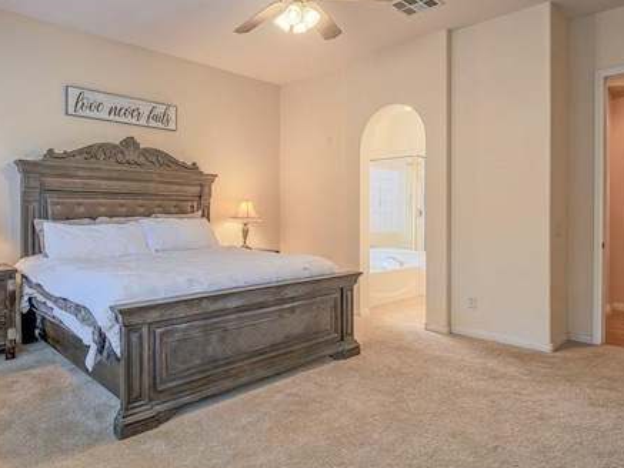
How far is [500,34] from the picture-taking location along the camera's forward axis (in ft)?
14.0

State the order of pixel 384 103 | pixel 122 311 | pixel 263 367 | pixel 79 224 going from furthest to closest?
1. pixel 384 103
2. pixel 79 224
3. pixel 263 367
4. pixel 122 311

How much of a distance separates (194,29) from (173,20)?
10.1 inches

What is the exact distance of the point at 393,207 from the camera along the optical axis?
8062 mm

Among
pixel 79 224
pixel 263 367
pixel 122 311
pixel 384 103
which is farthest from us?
pixel 384 103

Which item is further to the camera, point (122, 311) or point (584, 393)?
point (584, 393)

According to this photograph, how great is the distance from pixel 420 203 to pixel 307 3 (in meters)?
5.45

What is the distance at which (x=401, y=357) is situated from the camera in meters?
3.82

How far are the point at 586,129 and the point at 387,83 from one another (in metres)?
1.94

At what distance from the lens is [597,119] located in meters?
4.41

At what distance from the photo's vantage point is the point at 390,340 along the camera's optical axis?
14.2ft

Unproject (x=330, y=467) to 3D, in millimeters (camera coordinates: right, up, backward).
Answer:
(77, -1090, -2162)

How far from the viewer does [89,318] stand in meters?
2.56

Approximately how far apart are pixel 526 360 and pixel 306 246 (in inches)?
118

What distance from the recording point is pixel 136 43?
4561mm

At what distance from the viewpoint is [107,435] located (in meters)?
2.34

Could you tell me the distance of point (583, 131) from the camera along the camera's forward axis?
4490 mm

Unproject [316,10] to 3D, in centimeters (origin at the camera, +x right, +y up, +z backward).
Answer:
(2, 148, -293)

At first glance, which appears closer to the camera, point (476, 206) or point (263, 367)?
point (263, 367)

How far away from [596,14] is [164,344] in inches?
186

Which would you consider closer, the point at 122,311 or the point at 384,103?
the point at 122,311

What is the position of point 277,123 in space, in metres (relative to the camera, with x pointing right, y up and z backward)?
(-0.51, 1.58, -6.30)

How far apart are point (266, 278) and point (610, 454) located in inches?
82.2
